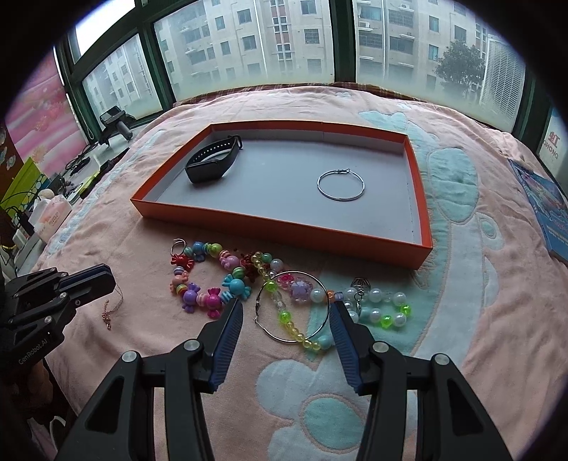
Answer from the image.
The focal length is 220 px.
The distance between the camera and the surface at <233, 137> comes out to 273 mm.
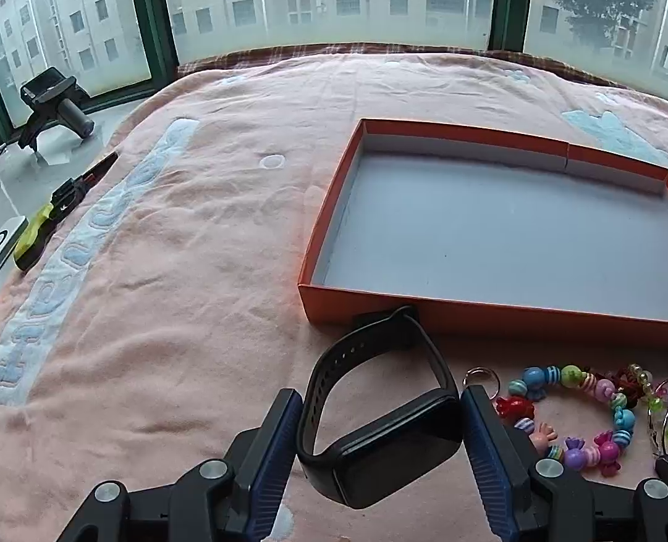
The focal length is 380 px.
The distance between the camera and the surface at <531, 394> comes out to 158 mm.
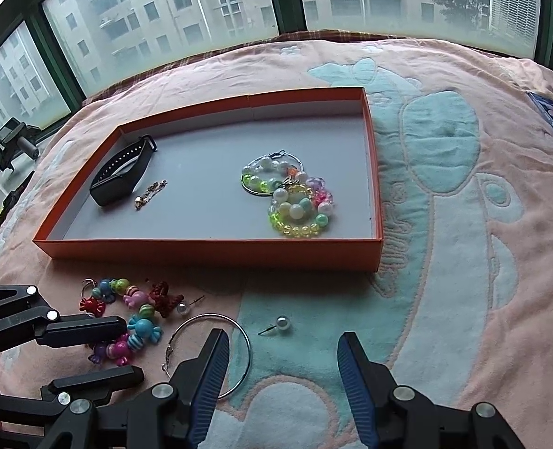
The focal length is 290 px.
The distance between the camera and the surface at <203, 66> comes out to 496 mm.
